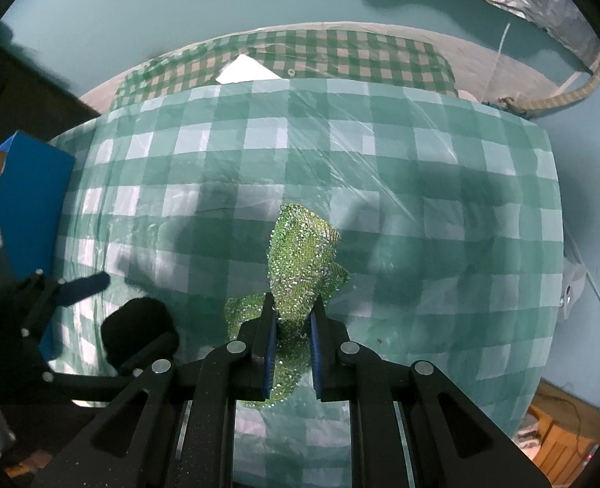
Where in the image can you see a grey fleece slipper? I can't tell, because I don't see any grey fleece slipper.
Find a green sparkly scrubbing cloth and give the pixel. (299, 264)
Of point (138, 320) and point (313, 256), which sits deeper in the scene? Point (138, 320).
